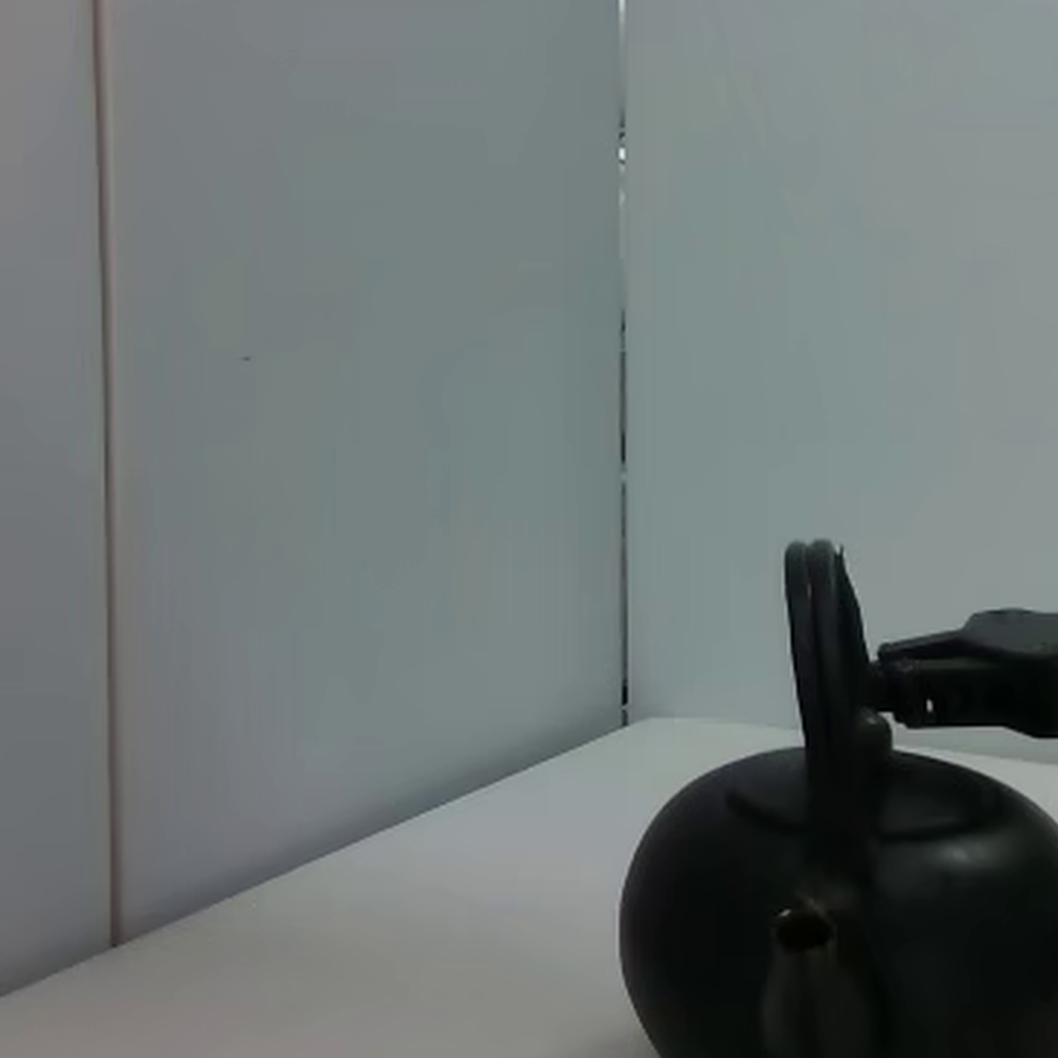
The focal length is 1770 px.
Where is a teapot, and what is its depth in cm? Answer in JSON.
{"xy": [853, 919], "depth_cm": 42.2}
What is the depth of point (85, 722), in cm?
62.2
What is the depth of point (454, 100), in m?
0.81
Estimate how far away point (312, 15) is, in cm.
71.6
